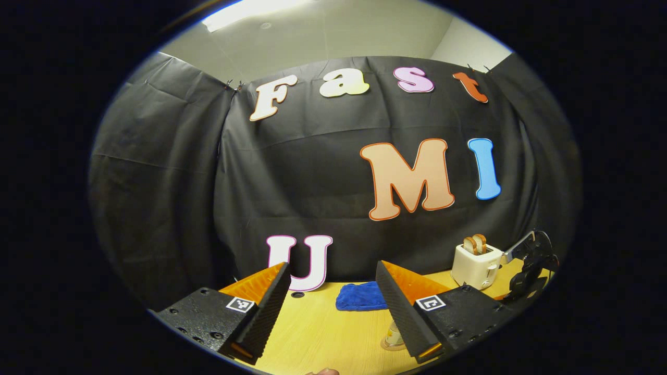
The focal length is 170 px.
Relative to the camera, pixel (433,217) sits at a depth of 0.539 metres.
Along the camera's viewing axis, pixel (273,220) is 0.669 metres out.
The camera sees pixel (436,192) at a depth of 0.532 metres.
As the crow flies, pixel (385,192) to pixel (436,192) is 0.200 metres.
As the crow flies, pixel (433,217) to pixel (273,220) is 0.649 metres.
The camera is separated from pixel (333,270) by 0.628 metres.
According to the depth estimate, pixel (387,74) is 0.578 metres from the camera.
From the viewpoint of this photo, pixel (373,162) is 0.576 metres away.
